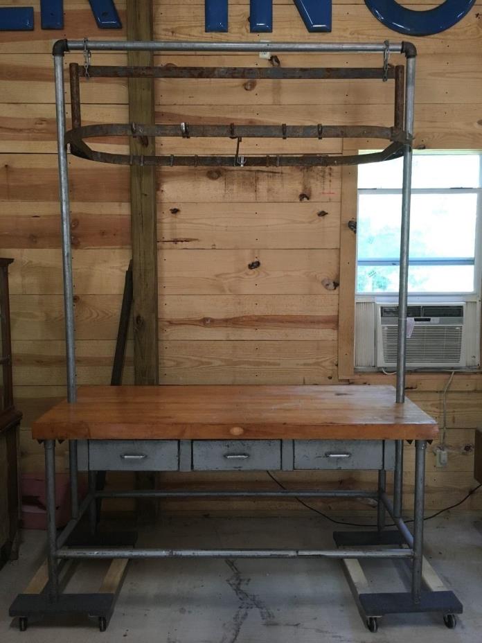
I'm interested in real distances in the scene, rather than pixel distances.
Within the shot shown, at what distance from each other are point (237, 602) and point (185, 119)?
7.22 ft

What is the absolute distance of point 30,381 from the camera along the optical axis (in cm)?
276

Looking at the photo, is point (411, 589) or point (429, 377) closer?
point (411, 589)

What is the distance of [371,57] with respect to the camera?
2.58 m

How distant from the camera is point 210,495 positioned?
250cm

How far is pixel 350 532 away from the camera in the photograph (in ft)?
8.26

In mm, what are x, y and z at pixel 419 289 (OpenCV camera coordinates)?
(951, -172, 2838)

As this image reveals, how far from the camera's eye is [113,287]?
271 centimetres

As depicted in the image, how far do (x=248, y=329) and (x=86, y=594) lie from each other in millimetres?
1378

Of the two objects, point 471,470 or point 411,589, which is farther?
point 471,470

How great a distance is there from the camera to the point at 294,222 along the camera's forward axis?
8.81 ft

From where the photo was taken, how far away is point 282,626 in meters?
2.00

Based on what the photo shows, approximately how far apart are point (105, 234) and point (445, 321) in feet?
5.89

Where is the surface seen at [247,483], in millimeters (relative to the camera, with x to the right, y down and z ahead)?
(35, 851, 2799)

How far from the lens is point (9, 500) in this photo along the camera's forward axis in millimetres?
2400

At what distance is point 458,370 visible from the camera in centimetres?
277

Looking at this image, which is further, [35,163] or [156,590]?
[35,163]

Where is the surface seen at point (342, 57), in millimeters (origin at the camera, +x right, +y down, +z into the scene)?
(497, -1294, 2605)

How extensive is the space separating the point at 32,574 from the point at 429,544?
1827 millimetres

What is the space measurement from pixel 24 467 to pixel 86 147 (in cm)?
170

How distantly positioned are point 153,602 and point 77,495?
1.79 feet
